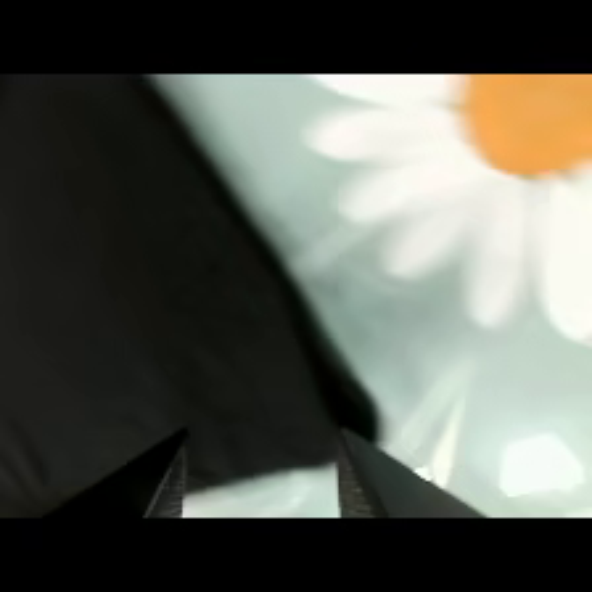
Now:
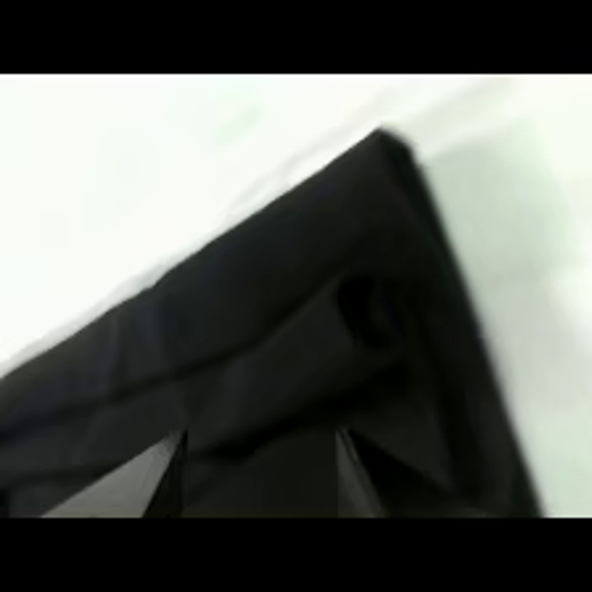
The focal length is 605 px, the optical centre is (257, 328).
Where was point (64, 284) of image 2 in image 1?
out of view
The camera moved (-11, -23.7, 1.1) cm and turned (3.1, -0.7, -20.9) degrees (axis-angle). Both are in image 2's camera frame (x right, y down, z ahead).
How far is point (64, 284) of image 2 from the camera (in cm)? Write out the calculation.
In image 1: out of view, so can't triangulate
Depth by eye ≈ 35.5 cm
